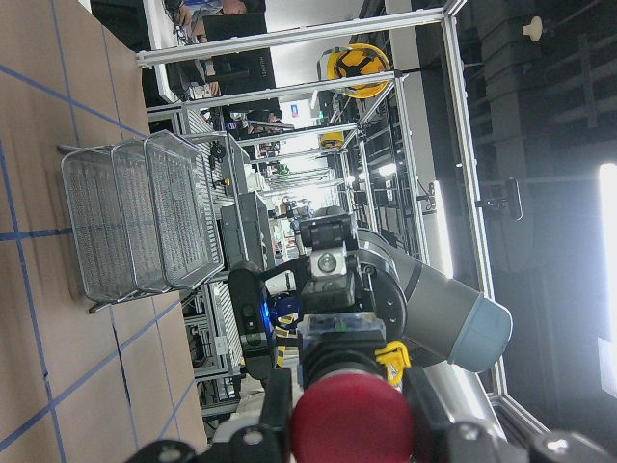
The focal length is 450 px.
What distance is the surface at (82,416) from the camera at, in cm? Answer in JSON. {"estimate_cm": 69.6}
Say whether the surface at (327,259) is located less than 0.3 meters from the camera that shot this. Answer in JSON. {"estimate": true}
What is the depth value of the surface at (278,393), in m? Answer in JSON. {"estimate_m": 0.134}
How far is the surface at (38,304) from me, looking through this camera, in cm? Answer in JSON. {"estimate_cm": 63.0}
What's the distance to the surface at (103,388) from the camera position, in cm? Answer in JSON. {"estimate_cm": 78.1}
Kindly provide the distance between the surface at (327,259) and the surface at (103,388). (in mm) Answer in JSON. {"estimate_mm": 719}
